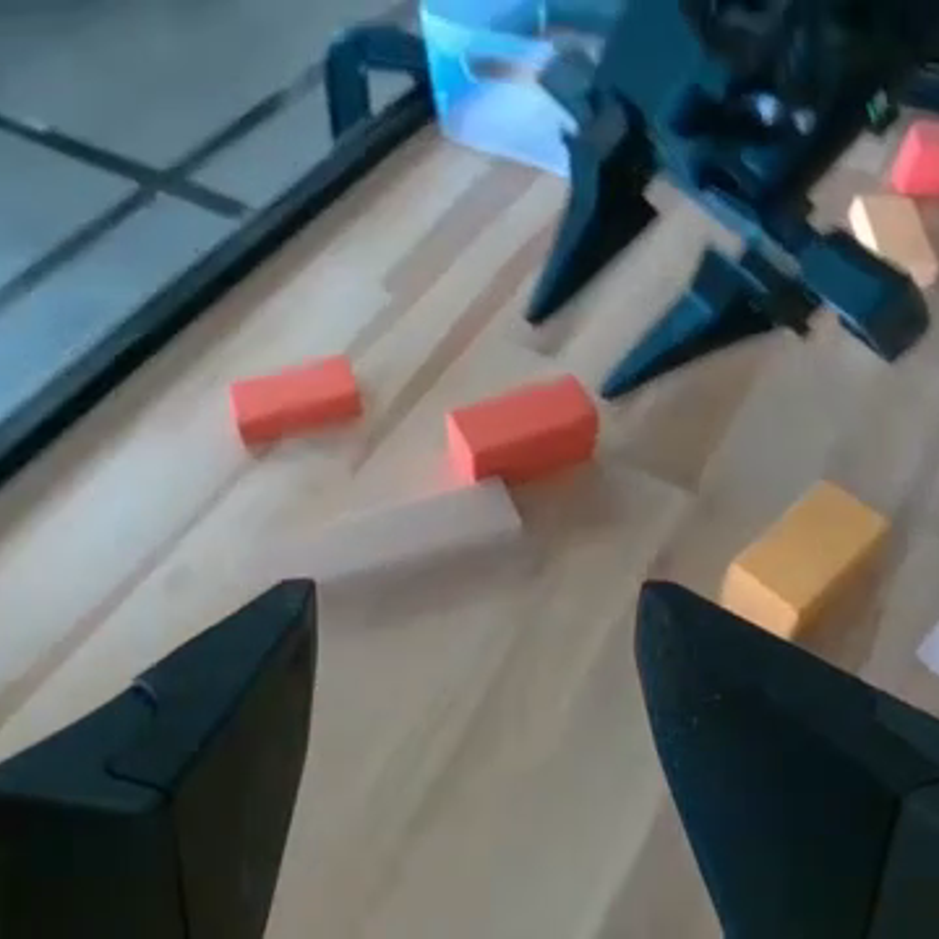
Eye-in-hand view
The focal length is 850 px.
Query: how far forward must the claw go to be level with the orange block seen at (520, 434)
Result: The orange block seen at (520, 434) is 25.0 centimeters ahead.
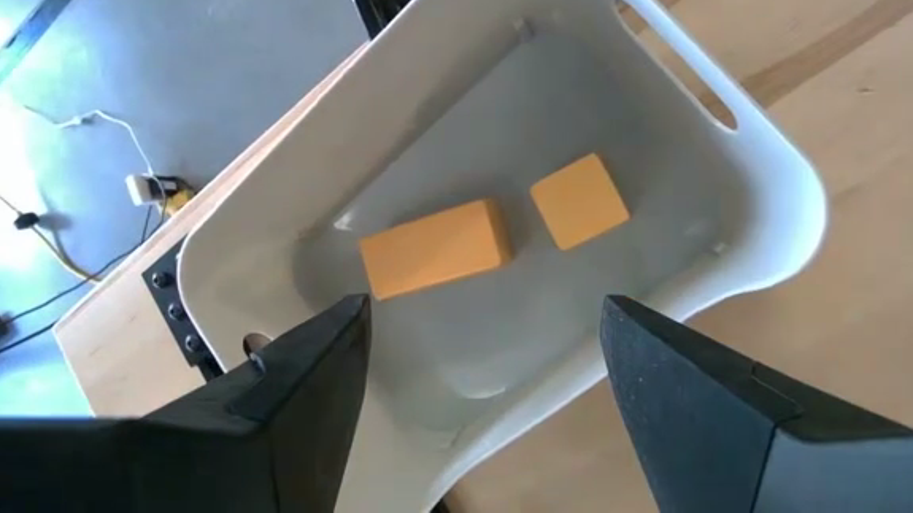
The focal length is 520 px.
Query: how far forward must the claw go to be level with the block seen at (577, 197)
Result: The block seen at (577, 197) is 9.9 centimeters ahead.
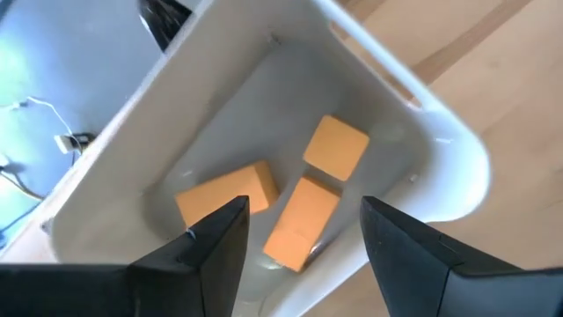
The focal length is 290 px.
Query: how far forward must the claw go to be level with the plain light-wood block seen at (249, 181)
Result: The plain light-wood block seen at (249, 181) is 6.9 centimeters ahead.
